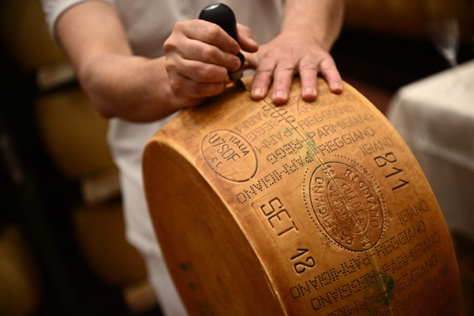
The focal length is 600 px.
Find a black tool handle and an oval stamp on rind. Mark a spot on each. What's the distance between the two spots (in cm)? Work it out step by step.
Black tool handle: pixel (226, 25), depth ≈ 72.1 cm
Oval stamp on rind: pixel (346, 206), depth ≈ 68.4 cm
Offset in the image plane ≈ 25.5 cm
Depth offset = 72.1 - 68.4 = 3.7 cm
Total distance = sqrt(offset in the image plane^2 + depth offset^2) = sqrt(25.5^2 + 3.7^2) = 25.8 cm
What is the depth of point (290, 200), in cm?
67.8
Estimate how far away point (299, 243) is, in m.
0.668
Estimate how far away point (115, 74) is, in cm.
84.6
